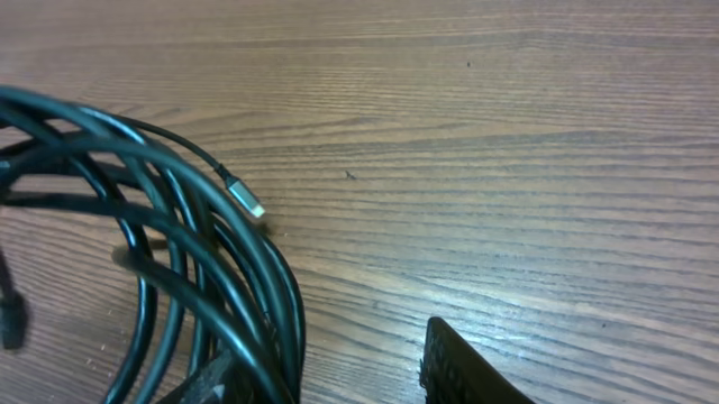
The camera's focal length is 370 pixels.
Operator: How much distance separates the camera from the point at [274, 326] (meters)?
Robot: 0.092
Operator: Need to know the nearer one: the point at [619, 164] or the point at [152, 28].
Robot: point at [619, 164]
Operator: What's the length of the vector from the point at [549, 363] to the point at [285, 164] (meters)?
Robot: 0.212
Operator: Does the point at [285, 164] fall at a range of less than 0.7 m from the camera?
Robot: Yes
